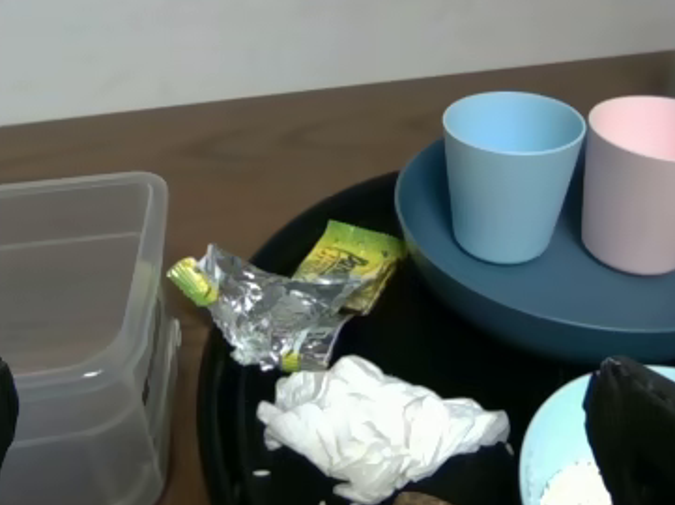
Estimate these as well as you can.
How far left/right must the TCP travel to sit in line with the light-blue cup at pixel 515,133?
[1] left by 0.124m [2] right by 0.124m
2

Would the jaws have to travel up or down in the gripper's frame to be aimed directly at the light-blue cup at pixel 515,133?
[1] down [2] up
1

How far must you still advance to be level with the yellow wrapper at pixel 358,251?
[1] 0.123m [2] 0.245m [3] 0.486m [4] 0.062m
2

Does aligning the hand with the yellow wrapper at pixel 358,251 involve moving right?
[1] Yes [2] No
1

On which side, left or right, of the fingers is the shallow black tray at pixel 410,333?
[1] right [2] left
1

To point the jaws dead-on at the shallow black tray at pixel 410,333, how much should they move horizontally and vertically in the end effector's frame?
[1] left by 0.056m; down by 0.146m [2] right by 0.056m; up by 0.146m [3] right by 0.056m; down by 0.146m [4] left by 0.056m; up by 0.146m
3

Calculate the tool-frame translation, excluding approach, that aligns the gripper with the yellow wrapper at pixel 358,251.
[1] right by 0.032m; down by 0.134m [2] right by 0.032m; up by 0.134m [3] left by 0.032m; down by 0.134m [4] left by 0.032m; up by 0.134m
1

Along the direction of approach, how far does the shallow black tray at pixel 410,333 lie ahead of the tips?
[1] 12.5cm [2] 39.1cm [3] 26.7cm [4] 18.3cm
4

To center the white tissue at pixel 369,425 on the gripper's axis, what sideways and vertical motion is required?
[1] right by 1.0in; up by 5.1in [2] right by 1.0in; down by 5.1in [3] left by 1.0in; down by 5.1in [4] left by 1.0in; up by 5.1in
2

